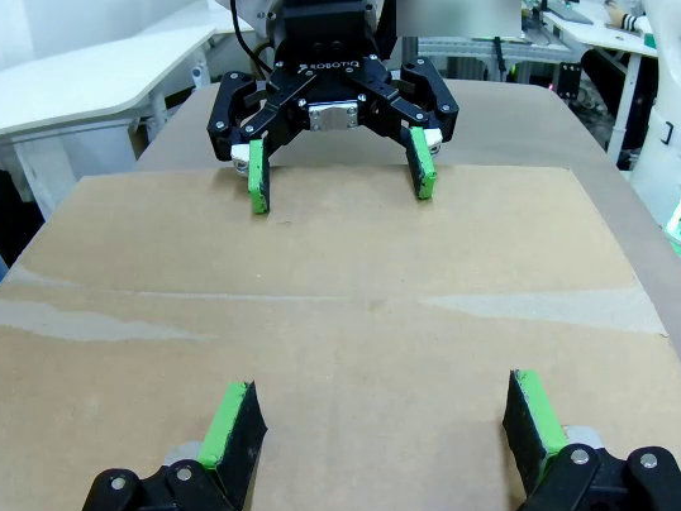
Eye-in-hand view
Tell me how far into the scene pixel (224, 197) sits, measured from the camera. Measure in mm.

It's roughly 265 mm from the lens.

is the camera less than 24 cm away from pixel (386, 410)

Yes.

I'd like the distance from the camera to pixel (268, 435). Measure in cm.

Pixel (268, 435) sits about 14 cm away.

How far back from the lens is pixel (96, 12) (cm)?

Approximately 151 cm.

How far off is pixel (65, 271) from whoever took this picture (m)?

0.21 m or so.

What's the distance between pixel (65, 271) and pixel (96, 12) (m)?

~1.84 m

